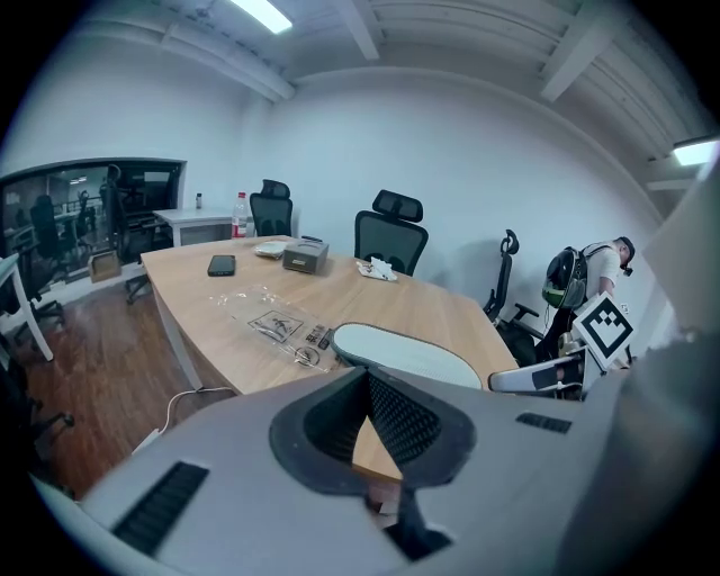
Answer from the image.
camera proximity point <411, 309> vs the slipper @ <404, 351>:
the slipper @ <404, 351>
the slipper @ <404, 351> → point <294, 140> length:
243.3 cm
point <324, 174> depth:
161.6 cm
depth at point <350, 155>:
147.8 cm
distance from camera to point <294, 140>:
157.6 cm
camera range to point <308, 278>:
52.9 cm
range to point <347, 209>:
165.9 cm
